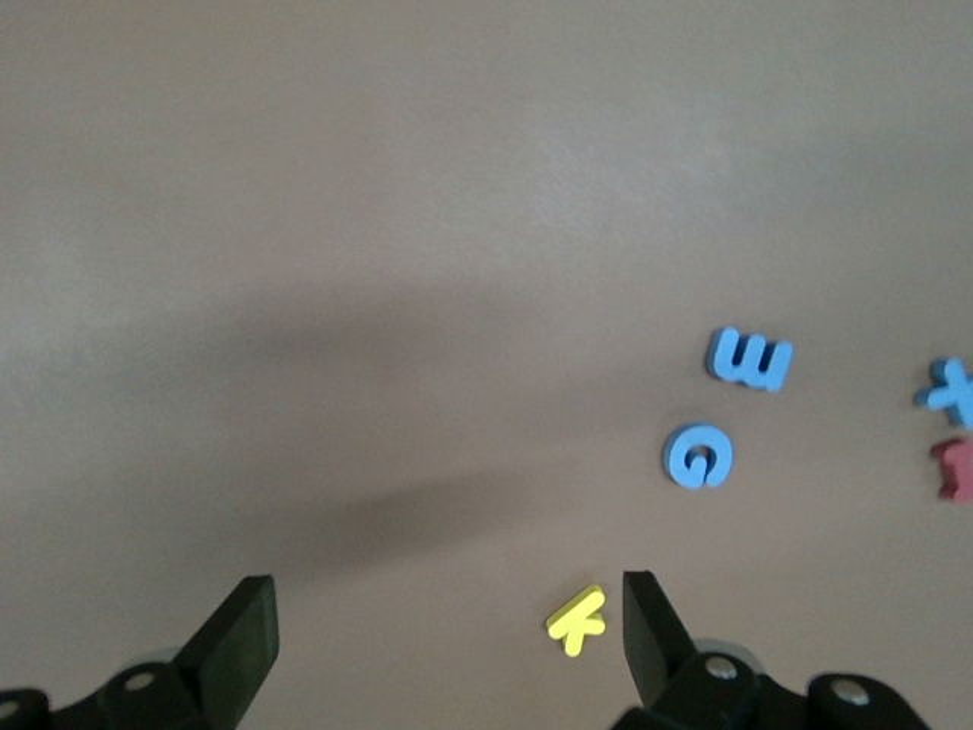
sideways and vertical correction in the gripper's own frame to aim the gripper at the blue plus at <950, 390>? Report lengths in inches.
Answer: It's 9.4 inches to the right and 1.3 inches up in the gripper's frame.
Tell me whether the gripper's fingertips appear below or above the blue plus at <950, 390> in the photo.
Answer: The gripper's fingertips appear below the blue plus at <950, 390> in the photo.
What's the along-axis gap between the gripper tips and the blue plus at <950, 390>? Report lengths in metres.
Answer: Approx. 0.125 metres.
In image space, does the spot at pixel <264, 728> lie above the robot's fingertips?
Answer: No.
